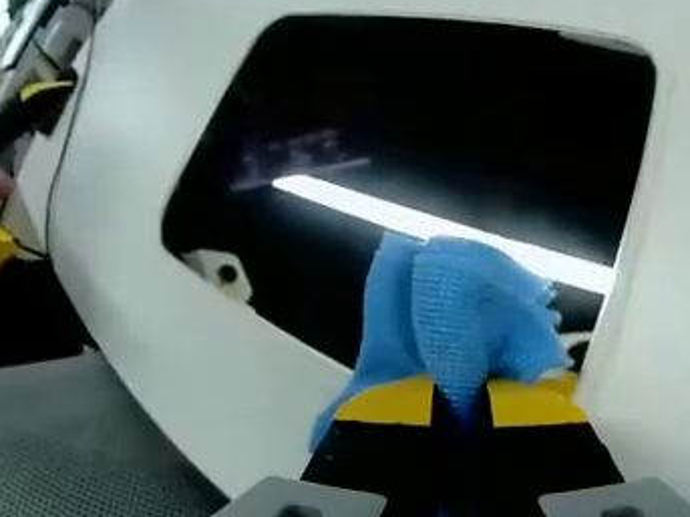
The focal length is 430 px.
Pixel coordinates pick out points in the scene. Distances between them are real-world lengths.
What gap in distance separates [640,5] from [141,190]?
31.8 centimetres

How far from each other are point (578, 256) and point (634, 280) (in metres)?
0.022

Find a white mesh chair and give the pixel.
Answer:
[35, 481]

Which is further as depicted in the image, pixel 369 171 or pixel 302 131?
pixel 302 131

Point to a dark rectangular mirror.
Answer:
[437,149]

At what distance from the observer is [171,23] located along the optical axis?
1.143ft

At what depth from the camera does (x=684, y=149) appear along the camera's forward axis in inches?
4.43

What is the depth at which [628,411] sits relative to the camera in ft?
0.353

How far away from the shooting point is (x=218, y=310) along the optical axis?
205 mm

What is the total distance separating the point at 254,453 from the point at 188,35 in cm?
32.1

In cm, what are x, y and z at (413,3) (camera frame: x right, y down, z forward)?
(3.2, -13.5, 19.5)

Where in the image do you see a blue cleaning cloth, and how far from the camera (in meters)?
(461,314), 0.103 meters

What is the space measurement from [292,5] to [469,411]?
10.42 inches

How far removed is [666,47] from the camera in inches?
4.77

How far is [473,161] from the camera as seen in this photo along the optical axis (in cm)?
15.0

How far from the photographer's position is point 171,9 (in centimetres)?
36.4

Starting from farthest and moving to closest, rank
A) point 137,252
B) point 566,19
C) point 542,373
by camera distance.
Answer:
point 137,252 > point 566,19 > point 542,373

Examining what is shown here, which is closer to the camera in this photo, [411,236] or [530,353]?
[530,353]

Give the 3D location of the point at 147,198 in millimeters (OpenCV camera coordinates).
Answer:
(-136, -35, 267)

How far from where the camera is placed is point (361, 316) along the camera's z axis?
0.159 meters
